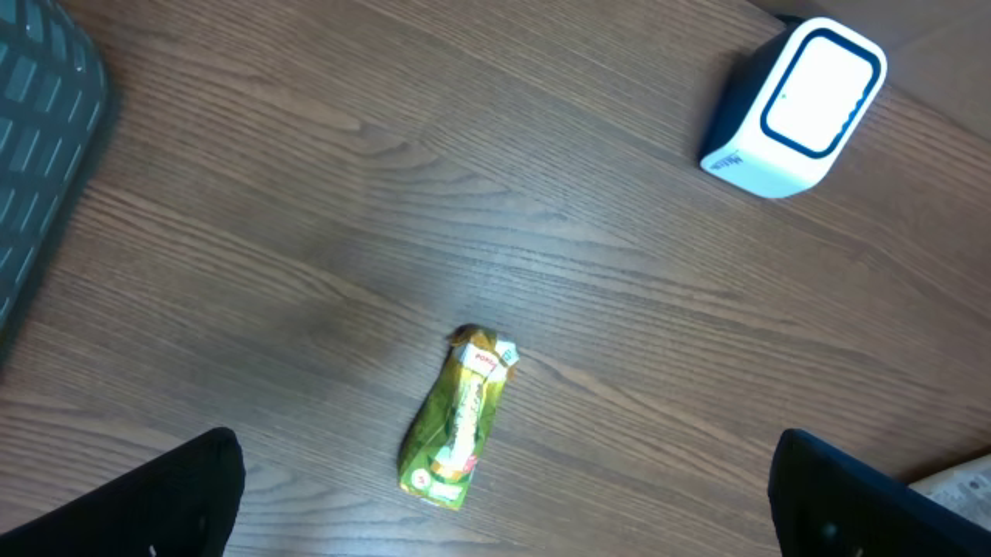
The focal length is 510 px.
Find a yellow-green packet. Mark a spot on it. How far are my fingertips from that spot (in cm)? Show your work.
Where the fingertips would meet: pixel (494, 458), depth: about 9.5 cm
Yellow-green packet: pixel (452, 424), depth: about 37.8 cm
Ahead = object depth - fingertip depth = 37.8 - 9.5 = 28.3 cm
Right of the fingertips: about -3.4 cm
Down from the fingertips: about 7.5 cm
Straight-line distance = sqrt(ahead^2 + right^2 + down^2) = sqrt(28.3^2 + (-3.4)^2 + 7.5^2) = 29.5 cm
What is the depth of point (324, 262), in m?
0.400
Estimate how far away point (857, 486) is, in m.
0.070
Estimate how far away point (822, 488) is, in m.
0.077
